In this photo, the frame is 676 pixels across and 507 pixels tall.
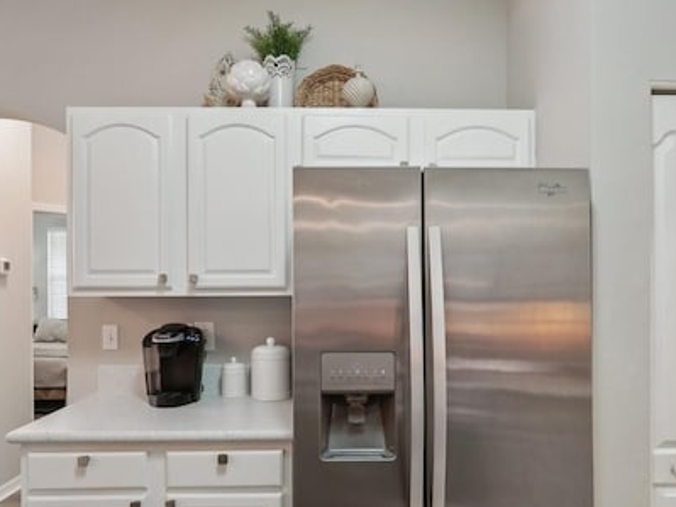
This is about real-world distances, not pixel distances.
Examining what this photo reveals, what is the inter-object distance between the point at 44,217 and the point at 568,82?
592 cm

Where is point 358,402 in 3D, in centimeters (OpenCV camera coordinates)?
(7, 49, 191)

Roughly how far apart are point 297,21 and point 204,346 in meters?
1.57

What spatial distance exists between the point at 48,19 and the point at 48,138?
2382 mm

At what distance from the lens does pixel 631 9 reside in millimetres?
1954

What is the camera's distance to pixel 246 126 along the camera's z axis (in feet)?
7.93

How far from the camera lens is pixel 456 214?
1.88 meters

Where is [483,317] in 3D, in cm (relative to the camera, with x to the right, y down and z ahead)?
(45, 20, 184)

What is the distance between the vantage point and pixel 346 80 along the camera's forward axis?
2.58 m

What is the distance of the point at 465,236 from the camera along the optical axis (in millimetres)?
1869

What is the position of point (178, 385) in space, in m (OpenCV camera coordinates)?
(-0.66, 0.55, 2.42)

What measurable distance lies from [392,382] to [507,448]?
1.37 ft

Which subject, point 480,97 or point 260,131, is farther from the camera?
point 480,97

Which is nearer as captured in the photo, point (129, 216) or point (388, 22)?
point (129, 216)

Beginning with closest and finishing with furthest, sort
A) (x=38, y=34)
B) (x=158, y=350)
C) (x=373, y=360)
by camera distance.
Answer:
(x=373, y=360) < (x=158, y=350) < (x=38, y=34)

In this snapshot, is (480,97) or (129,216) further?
(480,97)

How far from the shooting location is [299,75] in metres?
2.84

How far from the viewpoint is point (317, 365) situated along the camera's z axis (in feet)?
6.03

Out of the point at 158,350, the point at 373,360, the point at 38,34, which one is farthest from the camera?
the point at 38,34

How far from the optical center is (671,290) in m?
1.94

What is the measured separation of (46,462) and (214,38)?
6.42ft

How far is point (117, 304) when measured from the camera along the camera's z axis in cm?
274

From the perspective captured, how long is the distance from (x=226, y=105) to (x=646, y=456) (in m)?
2.07
